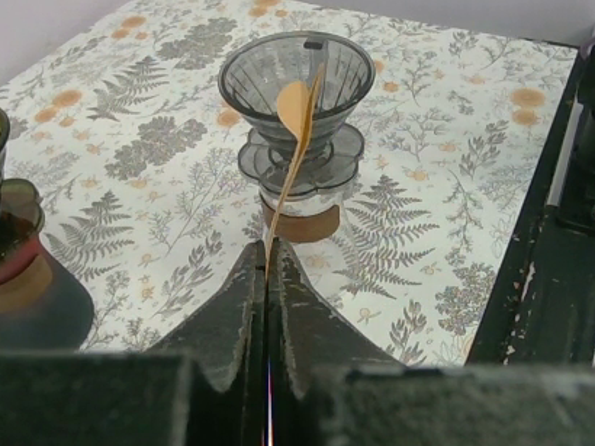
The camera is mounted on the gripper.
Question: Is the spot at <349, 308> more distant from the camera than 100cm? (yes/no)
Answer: No.

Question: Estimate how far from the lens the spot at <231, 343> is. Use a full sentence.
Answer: The camera sees the spot at <231, 343> at a depth of 8.4cm.

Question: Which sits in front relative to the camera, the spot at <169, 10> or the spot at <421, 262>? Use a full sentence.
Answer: From the camera's viewpoint, the closer of the spot at <169, 10> and the spot at <421, 262> is the spot at <421, 262>.

